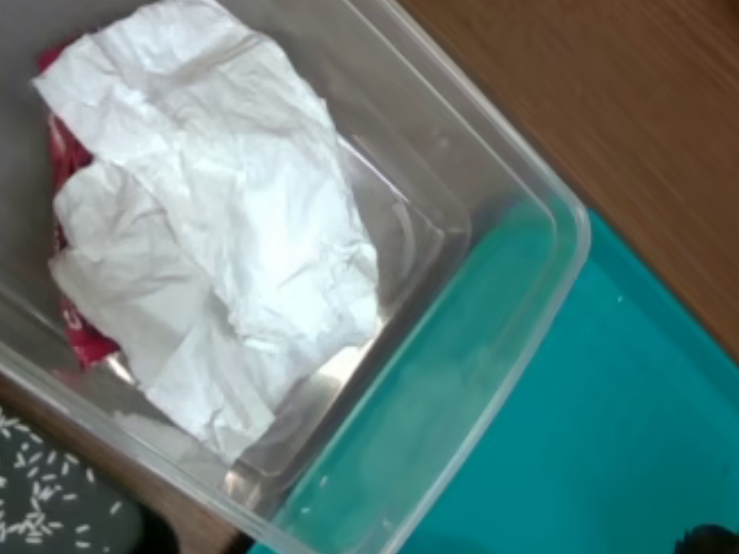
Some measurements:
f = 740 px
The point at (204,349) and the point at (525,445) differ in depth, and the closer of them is the point at (204,349).
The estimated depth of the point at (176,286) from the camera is 29.1 cm.
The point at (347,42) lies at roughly 32.8 cm from the camera.
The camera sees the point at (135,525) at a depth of 34.2 cm.
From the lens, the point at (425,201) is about 39.3 cm away.
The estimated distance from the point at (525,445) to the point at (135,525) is 22.1 cm.
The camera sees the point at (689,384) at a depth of 48.2 cm.
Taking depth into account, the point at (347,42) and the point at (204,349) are 14.8 cm apart.
